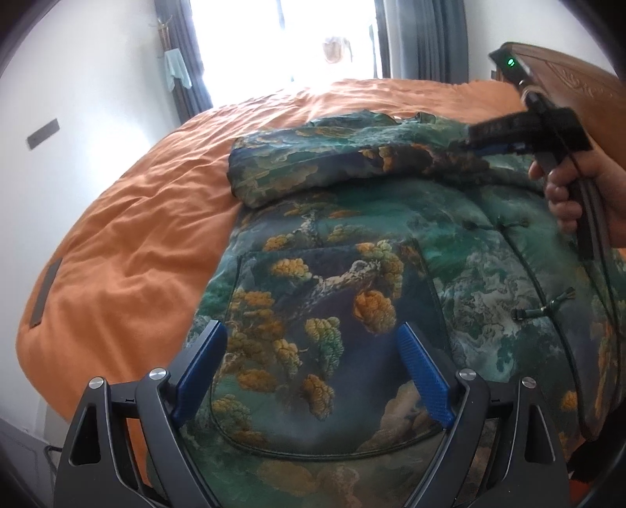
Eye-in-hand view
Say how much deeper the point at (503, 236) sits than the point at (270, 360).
3.7 cm
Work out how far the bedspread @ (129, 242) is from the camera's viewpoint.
26.5 cm
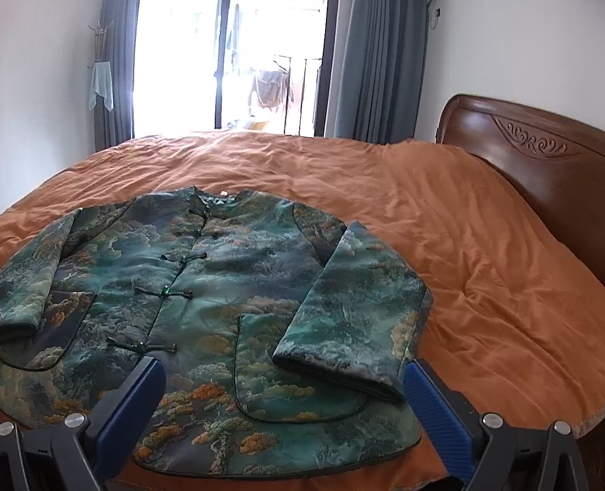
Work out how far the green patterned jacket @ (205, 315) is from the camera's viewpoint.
32.2 cm
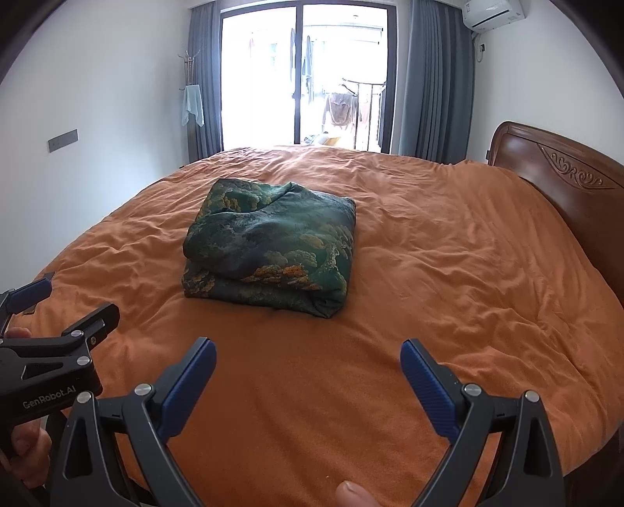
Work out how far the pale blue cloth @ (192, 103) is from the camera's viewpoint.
172.0 cm
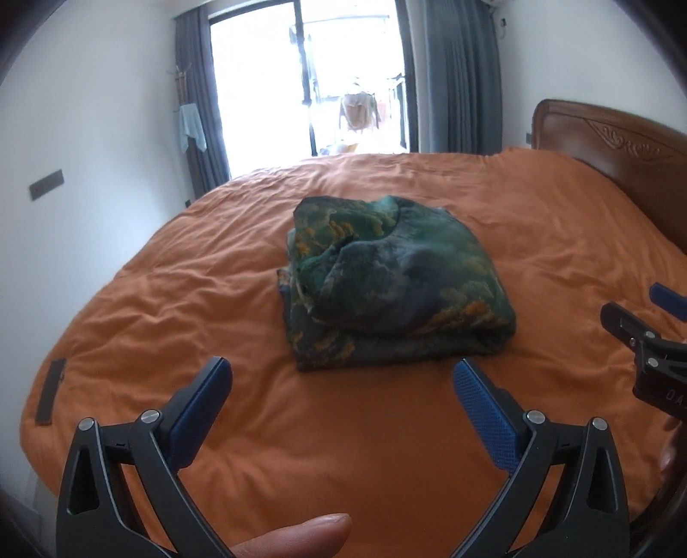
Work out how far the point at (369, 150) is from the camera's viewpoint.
263.4 cm
